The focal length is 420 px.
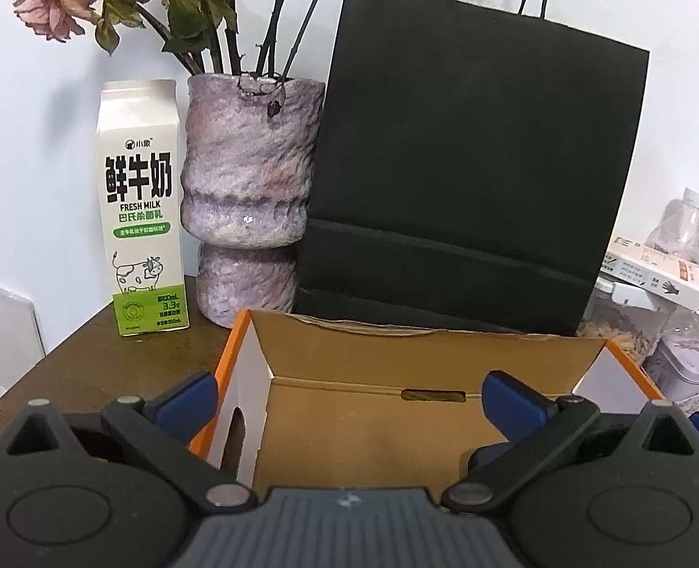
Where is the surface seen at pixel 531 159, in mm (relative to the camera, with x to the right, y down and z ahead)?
(139, -95, 285)

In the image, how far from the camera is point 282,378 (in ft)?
1.090

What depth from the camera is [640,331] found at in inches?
13.20

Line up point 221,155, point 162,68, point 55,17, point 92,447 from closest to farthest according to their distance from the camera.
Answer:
point 92,447, point 55,17, point 221,155, point 162,68

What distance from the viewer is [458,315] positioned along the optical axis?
13.64 inches

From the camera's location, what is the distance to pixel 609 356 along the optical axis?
31.9 centimetres

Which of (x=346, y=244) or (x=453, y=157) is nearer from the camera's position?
(x=453, y=157)

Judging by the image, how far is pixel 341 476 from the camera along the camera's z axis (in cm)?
25.7

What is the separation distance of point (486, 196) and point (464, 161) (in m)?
0.032

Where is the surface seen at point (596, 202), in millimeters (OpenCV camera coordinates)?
(194, -63, 280)

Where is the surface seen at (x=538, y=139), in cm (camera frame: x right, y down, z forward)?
(14.4, -10.9, 27.7)

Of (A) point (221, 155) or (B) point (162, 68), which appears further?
(B) point (162, 68)

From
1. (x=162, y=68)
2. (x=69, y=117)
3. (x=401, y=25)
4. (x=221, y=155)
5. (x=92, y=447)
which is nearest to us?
(x=92, y=447)

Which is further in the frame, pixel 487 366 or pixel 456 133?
pixel 487 366

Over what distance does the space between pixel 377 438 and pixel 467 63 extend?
28.9 cm

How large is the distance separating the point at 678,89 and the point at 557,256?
27.5 cm

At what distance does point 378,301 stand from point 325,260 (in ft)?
0.191

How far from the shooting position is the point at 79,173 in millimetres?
483

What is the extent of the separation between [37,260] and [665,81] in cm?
94.2

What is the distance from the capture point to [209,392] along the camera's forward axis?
128mm

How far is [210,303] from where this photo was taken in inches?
15.37

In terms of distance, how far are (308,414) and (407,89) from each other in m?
0.258

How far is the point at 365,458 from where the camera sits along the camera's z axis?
10.81 inches
